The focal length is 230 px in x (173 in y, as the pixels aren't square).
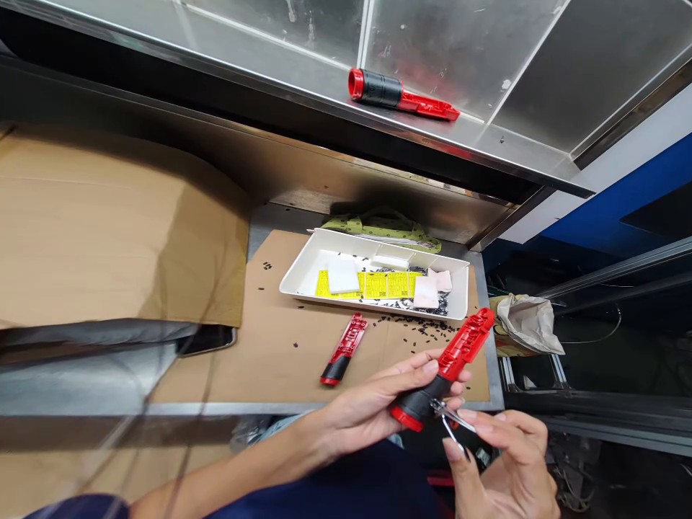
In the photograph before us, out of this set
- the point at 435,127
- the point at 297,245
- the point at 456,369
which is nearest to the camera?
the point at 456,369

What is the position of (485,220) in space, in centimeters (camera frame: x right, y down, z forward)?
(39.3, -15.4, 60.3)

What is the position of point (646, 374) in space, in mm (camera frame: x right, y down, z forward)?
(2281, 1235, 1173)

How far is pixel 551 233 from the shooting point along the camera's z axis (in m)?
0.565

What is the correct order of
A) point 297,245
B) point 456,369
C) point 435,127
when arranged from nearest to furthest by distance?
point 456,369, point 435,127, point 297,245

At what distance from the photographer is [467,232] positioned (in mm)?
644

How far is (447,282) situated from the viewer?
0.551 meters

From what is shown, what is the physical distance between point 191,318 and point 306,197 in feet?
1.361

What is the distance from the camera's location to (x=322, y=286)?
568mm

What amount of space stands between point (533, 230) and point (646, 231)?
33.8 cm

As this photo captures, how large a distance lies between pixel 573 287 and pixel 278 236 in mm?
1036

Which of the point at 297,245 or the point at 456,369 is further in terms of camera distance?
the point at 297,245

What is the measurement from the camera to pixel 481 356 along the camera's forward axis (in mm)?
471

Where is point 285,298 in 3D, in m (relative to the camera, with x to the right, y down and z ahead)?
(-0.115, 0.108, 0.567)

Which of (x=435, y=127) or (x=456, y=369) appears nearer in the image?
(x=456, y=369)

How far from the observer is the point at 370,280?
581 mm

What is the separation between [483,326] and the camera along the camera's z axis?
0.217 metres

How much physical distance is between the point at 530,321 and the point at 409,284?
0.786 meters

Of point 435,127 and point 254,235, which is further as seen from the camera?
point 254,235

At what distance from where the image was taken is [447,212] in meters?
0.617

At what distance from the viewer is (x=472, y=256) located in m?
0.661

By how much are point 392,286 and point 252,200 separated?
1.534ft

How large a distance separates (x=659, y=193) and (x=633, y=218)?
4.36 inches
